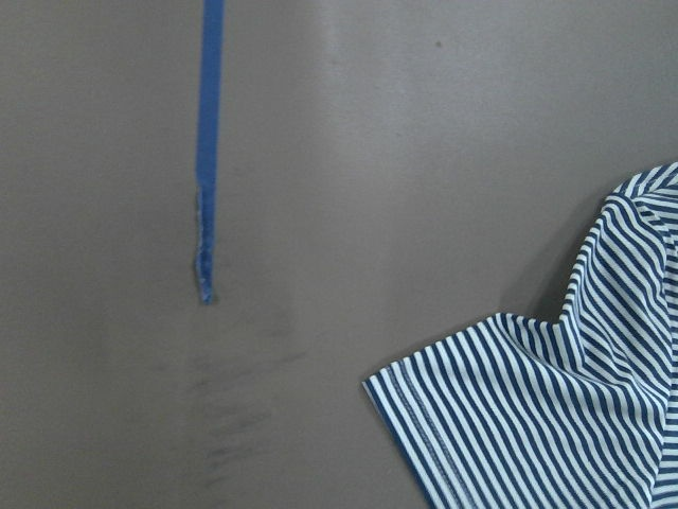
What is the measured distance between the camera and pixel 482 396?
0.822ft

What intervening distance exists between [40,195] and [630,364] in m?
0.309

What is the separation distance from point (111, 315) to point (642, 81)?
0.323 meters

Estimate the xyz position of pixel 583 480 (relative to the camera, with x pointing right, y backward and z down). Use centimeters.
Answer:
(12.4, -25.0, 11.4)

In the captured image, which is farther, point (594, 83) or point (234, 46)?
point (594, 83)

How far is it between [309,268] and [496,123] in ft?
0.434

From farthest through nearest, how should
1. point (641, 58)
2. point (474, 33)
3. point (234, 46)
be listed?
1. point (641, 58)
2. point (474, 33)
3. point (234, 46)

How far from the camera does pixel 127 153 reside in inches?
9.20

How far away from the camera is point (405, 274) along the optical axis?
0.254m

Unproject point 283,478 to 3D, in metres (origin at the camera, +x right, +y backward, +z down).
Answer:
(-0.026, -0.232, 0.104)

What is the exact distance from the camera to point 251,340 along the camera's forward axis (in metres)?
0.236

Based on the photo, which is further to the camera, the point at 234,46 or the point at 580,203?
the point at 580,203

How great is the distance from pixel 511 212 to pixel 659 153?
0.351 ft

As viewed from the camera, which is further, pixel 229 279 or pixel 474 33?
pixel 474 33

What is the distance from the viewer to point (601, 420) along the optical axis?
0.832ft

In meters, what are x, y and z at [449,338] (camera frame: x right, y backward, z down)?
(0.056, -0.252, 0.042)

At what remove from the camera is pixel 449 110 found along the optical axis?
0.881 feet

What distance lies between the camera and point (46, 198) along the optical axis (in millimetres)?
225

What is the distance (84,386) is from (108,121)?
0.403ft

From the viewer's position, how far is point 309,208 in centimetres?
24.8

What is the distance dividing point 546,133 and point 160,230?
0.704ft

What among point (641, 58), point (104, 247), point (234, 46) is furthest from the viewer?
point (641, 58)

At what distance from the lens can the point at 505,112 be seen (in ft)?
0.903
